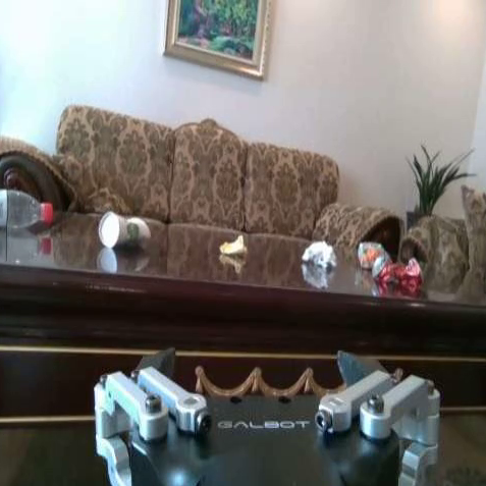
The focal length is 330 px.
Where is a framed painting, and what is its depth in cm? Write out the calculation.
Location: (217, 35)
Edge pixels: (165, 31), (268, 40)
Apparent size = √((268 - 165)² + (40 - 31)²) = 103 px
True size ≈ 81.3 cm
Distance from the camera = focal length · true size / apparent size = 330 · 81.3 / 103 = 260.5 cm
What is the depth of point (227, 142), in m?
2.422
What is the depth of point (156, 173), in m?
2.255
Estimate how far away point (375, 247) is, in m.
0.968
